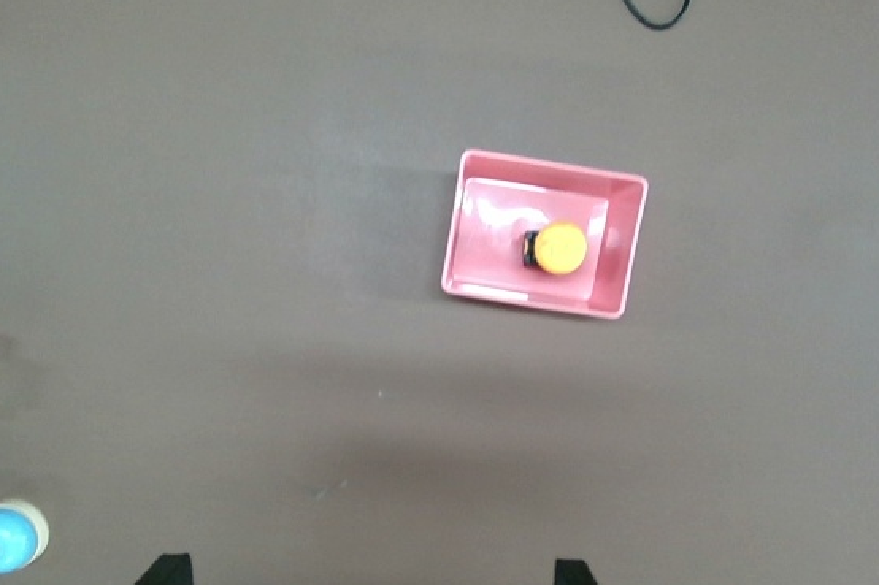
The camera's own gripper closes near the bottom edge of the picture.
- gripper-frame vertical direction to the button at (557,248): up
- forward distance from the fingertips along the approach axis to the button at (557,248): 0.301 meters
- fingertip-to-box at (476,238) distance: 0.413 meters
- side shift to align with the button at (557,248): 0.115 meters right
